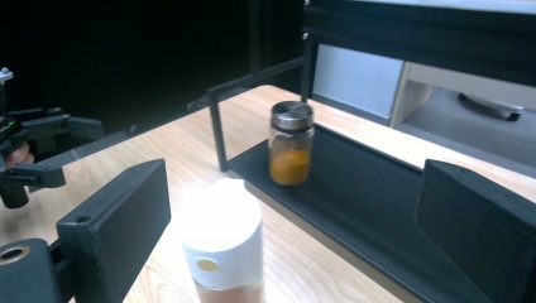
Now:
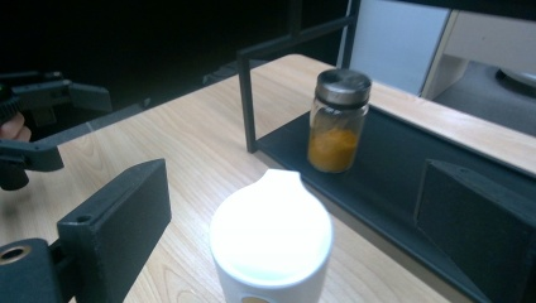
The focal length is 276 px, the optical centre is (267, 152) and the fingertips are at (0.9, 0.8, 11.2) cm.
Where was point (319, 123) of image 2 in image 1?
[277, 144]
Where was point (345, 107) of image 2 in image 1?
[295, 132]
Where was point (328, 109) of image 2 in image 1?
[281, 133]
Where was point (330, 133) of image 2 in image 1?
[288, 152]
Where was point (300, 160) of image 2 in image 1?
[263, 177]
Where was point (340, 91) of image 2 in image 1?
[289, 119]
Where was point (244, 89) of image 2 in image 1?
[214, 119]
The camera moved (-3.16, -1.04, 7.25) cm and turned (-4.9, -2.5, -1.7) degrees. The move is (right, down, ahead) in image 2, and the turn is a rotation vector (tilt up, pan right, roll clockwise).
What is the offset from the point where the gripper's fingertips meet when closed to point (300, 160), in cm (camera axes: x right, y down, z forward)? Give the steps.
Match in image 1: (263, 177)
Lens distortion: small
With the camera's turn undone = (263, 177) rotated by (4.9, 2.5, 1.7) degrees = (275, 153)
Parallax in x = 275 − 300 = -25 px
Pixels from centre = 275 − 267 = 8 px
Depth = (focal length × move right − pixels from centre × move ahead) ÷ parallax = (276 × (-3.16) − 8 × 7.25) ÷ (-25) = (-872.16 − 58) ÷ (-25) = -930.16 ÷ (-25) = 37.2 cm
Right of the camera = (x − centre x) × depth ÷ focal length = (300 − 267) × 37.2 ÷ 276 = 4.4 cm
Down from the camera = (y − centre y) × depth ÷ focal length = (160 − 152) × 37.2 ÷ 276 = 1.1 cm
Offset = (right, down, depth) − fingertips = (4.4, 1.1, 37.2) − (0.9, 0.8, 11.2) = (3.5, 0.3, 26.0) cm
Is that point where the fingertips would close? no
